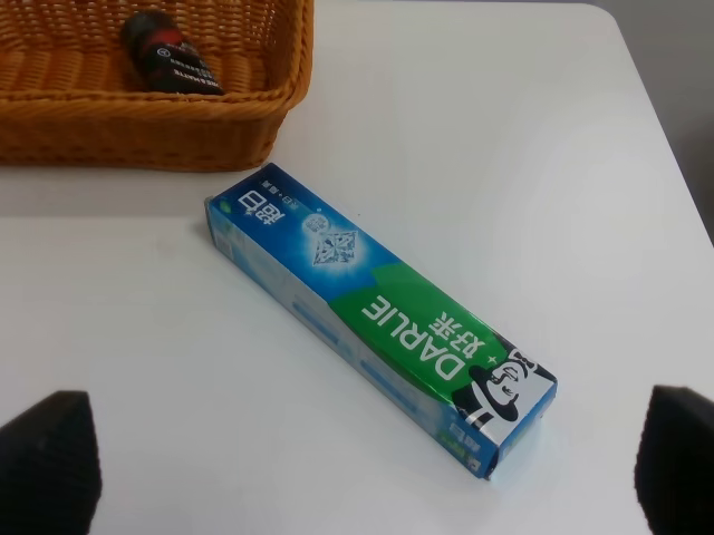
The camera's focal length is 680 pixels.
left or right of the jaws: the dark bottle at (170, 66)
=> For the dark bottle at (170, 66), it's left.
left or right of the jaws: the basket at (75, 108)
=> For the basket at (75, 108), it's left.
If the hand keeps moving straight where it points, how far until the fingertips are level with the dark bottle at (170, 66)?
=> 15.9 inches or so.
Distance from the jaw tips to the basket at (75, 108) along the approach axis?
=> About 12.9 inches.
